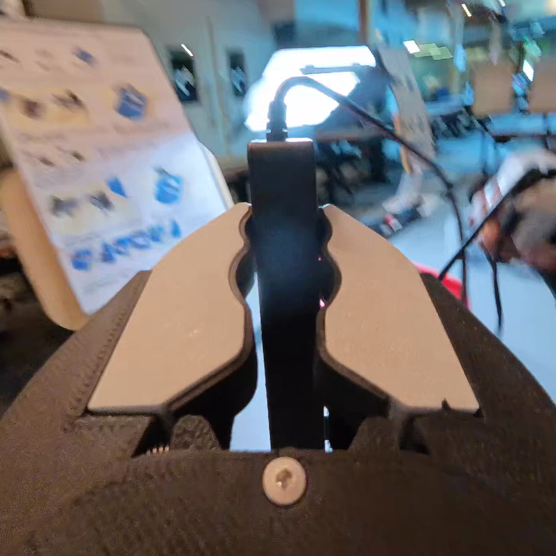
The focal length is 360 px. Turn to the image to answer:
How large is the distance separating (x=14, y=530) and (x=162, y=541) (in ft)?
0.070

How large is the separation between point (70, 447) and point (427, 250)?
1036 millimetres

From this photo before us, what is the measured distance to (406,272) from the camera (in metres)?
0.094

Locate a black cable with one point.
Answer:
(276,111)

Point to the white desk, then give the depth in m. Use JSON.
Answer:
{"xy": [517, 324], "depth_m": 0.642}

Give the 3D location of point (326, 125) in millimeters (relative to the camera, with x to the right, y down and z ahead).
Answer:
(133, -427, 940)

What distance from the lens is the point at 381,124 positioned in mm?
333

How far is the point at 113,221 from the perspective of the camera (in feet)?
1.744

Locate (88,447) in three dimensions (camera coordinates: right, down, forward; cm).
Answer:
(-3.0, 2.6, 6.2)

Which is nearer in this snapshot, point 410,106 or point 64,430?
point 64,430

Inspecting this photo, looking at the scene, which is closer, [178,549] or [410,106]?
[178,549]

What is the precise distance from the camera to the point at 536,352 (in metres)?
0.578

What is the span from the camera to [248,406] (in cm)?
54.9

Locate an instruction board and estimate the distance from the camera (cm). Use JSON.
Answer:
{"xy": [81, 141], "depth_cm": 51.4}

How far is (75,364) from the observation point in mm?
73

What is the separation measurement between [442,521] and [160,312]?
0.063 metres

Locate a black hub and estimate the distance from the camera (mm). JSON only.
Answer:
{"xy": [281, 222], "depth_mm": 112}

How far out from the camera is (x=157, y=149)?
590 mm

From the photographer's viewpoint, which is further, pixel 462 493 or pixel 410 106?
pixel 410 106

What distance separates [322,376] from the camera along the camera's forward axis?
0.075 m

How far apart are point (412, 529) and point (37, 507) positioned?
0.051m
